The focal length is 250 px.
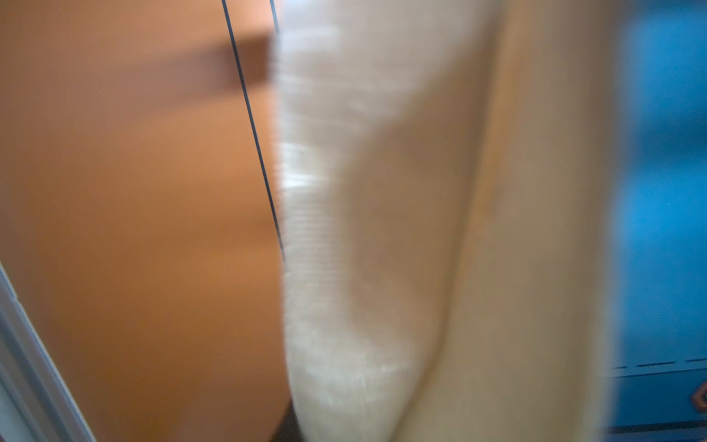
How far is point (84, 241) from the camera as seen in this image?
0.835 feet

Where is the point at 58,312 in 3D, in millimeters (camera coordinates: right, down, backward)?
(-327, 102, -281)

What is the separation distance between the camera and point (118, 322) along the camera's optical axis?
277mm

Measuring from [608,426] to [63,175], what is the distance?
614mm

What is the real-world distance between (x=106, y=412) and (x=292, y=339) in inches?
12.60

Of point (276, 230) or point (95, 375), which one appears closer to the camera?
point (276, 230)

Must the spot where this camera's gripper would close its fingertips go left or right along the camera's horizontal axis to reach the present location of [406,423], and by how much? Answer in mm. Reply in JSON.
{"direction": "right", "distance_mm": 21}

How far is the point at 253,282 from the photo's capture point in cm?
25.1

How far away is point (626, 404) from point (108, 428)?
0.62 m

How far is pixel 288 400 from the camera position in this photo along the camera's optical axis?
0.274ft

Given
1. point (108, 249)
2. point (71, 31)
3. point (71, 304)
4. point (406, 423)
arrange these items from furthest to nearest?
point (71, 304) → point (108, 249) → point (71, 31) → point (406, 423)

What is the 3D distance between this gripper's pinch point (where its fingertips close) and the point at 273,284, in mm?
172

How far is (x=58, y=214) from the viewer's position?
9.81 inches

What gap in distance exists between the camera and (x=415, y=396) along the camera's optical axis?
0.273 feet

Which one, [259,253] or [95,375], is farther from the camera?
[95,375]

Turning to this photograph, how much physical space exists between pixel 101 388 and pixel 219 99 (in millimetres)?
363

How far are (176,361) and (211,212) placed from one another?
0.591 feet

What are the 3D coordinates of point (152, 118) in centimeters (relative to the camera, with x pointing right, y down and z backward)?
(-17.0, -8.2, -21.8)

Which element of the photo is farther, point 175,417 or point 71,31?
point 175,417

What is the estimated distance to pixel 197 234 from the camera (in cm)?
24.2

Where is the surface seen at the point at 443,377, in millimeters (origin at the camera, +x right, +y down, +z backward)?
(68, 106, -174)

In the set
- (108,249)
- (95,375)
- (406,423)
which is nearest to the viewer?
(406,423)

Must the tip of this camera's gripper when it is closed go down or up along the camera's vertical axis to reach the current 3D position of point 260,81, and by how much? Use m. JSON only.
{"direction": "up", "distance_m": 0.155}

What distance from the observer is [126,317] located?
27.5 cm

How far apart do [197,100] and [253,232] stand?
116mm

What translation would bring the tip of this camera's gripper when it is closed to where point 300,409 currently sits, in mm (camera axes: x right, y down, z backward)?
(-15, 10, 12)

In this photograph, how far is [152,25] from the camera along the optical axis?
0.20 m
